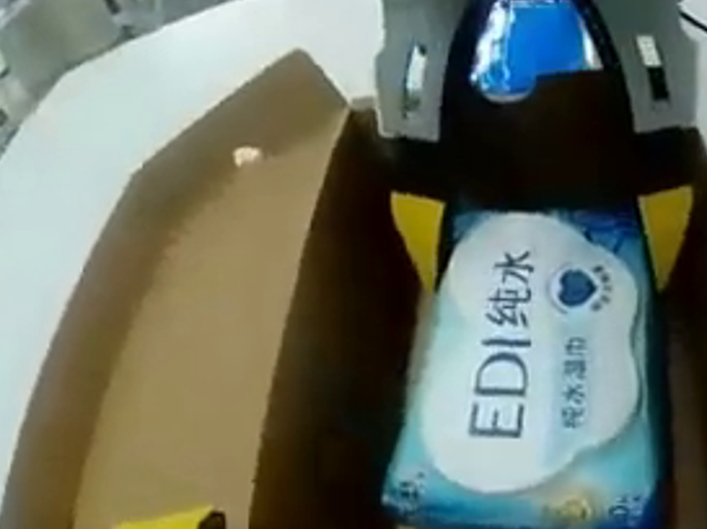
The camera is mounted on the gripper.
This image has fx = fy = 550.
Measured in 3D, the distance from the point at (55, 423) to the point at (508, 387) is 9 inches.
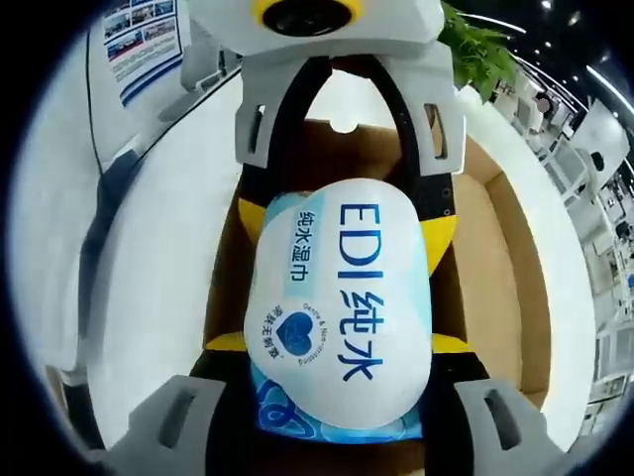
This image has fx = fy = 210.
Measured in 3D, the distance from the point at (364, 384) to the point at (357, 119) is 16 inches.
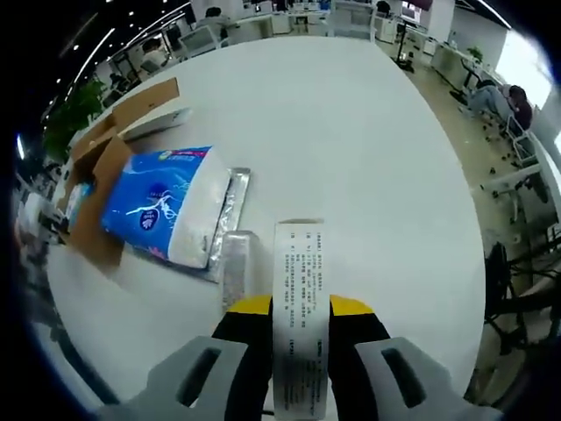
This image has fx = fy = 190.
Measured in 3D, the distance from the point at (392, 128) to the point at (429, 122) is 4 inches.
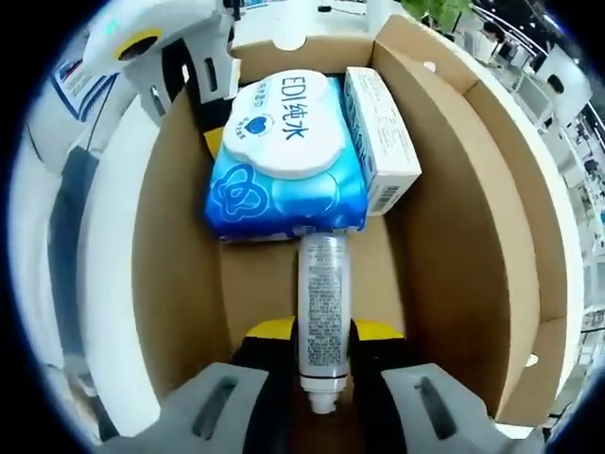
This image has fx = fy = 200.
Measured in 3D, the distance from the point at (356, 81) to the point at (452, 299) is 6 inches.
